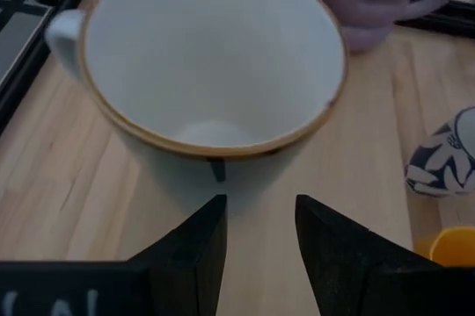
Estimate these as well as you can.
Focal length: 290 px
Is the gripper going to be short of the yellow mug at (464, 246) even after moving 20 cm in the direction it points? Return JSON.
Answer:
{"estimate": false}
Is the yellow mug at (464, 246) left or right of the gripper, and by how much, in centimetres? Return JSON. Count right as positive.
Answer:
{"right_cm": 20.9}
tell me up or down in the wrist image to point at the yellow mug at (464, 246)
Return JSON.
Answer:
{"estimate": "down"}
